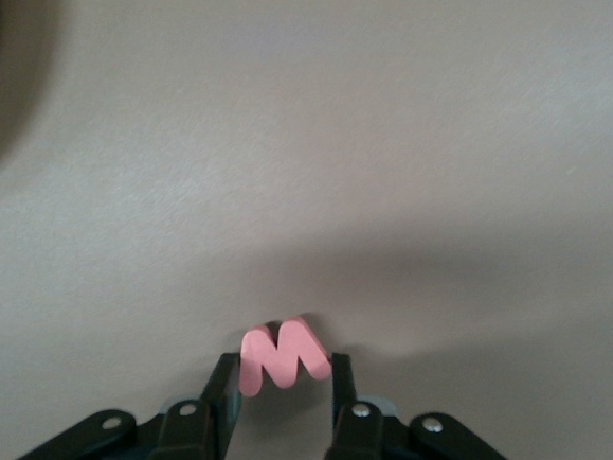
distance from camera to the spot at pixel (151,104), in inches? 6.7 inches or so.
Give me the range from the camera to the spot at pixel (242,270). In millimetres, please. Looks like 170 millimetres.
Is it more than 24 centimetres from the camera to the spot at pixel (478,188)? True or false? false
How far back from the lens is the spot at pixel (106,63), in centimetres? Close to 17.0 centimetres.
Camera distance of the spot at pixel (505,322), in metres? 0.170 metres or so.
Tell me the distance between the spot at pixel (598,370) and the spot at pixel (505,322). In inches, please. ~1.8 inches
